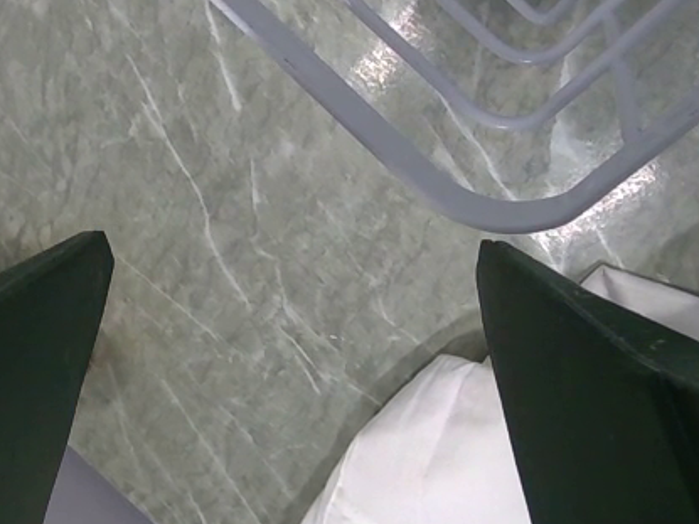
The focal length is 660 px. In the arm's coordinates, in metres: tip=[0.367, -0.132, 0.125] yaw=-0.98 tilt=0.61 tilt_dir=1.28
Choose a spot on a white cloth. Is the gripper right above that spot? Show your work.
White cloth: at (423, 496)
Spot straight below the gripper: (429, 107)
Gap right in the image ≈ 0.018 m
Gap up in the image ≈ -0.156 m
Image right, in the arm's axes = (cos(yaw), sin(yaw)) = (cos(-0.98), sin(-0.98)) = (0.557, -0.830)
Image up, in the arm's axes = (-sin(yaw), cos(yaw)) = (0.830, 0.557)
Move = gap right * image right + gap up * image up = 0.018 * (0.557, -0.830) + (-0.156) * (0.830, 0.557) = (-0.119, -0.102) m
Goal = tip + move = (0.367, -0.132) + (-0.119, -0.102) = (0.248, -0.234) m
Length of the move = sqrt((-0.119)^2 + (-0.102)^2) = 0.157 m
Lined up (within 0.02 m)? 0.157 >= 0.02, so no
